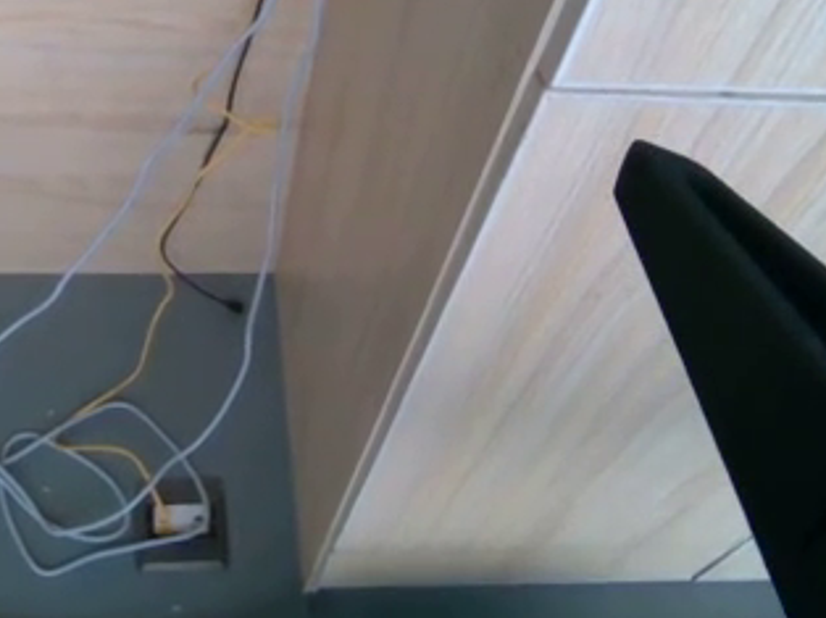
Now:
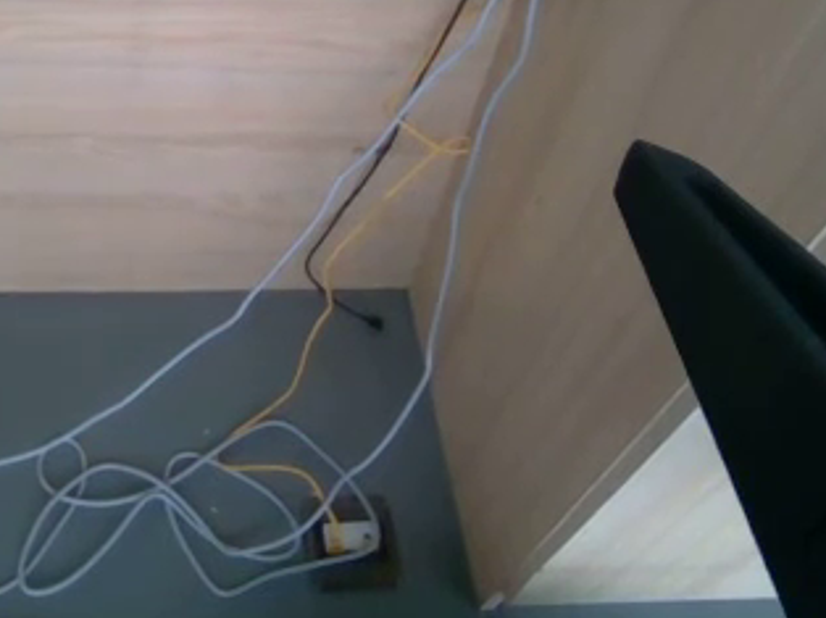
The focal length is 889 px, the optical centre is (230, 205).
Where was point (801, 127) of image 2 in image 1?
[462, 95]
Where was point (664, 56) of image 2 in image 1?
[396, 29]
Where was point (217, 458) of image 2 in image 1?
[55, 439]
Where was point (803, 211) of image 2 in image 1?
[457, 186]
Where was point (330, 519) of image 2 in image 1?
[156, 500]
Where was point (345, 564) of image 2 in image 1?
[172, 545]
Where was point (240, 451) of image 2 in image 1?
[80, 431]
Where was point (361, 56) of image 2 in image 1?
[179, 35]
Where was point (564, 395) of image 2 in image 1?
[345, 376]
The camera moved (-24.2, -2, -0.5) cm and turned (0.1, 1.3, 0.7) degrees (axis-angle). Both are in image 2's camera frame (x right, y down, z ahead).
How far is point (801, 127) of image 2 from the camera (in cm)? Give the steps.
Match in image 1: (462, 95)
Lens distortion: small
Corrected for the turn = (462, 95) rotated by (-0.1, -1.3, -0.7) degrees = (439, 95)
Shift in x = 439 - 801 = -362 px
Pixels from centre = 439 - 230 = 209 px
Depth = (focal length × move right - pixels from centre × move ahead) / shift = (889 × (-24.2) - 209 × (-0.5)) / (-362) = (-21513.8 - (-104.5)) / (-362) = -21409.3 / (-362) = 59.1 cm
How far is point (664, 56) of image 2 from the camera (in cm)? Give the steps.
Match in image 1: (396, 29)
Lens distortion: small
Corrected for the turn = (396, 29) rotated by (-0.1, -1.3, -0.7) degrees = (373, 29)
Shift in x = 373 - 664 = -291 px
Pixels from centre = 373 - 230 = 143 px
Depth = (focal length × move right - pixels from centre × move ahead) / shift = (889 × (-24.2) - 143 × (-0.5)) / (-291) = (-21513.8 - (-71.5)) / (-291) = -21442.3 / (-291) = 73.7 cm
